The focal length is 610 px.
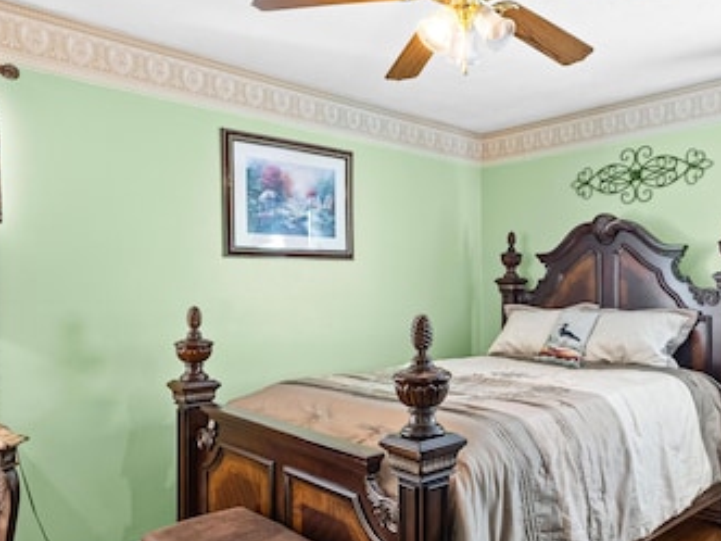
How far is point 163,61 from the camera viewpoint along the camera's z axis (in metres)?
3.42

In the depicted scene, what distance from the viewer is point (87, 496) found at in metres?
3.13

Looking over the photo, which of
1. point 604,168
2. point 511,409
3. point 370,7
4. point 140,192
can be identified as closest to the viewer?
point 511,409

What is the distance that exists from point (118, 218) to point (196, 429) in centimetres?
115

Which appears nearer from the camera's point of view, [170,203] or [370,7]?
[370,7]

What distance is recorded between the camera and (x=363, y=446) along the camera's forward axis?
200 cm

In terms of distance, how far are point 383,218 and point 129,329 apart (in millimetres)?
1740

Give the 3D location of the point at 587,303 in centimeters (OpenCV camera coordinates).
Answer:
(150, 22, 378)

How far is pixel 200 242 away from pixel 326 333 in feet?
3.11

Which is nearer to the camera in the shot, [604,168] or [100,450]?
[100,450]

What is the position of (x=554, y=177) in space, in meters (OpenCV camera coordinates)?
(1.43, -0.68, 4.26)

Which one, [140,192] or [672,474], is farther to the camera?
[140,192]

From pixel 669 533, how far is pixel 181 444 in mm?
2534

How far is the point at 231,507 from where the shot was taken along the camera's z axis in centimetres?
257

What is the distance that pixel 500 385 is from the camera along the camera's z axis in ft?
8.90

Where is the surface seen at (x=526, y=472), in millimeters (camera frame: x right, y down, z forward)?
(554, 671, 1914)

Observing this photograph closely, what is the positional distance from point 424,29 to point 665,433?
1.98 metres

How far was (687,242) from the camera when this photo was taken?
11.2 ft

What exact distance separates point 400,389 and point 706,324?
240 cm

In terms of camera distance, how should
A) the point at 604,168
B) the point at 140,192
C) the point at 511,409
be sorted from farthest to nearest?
the point at 604,168
the point at 140,192
the point at 511,409

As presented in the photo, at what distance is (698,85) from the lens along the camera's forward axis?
3.38m

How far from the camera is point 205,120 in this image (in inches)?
139

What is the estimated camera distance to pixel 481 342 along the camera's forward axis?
4724mm
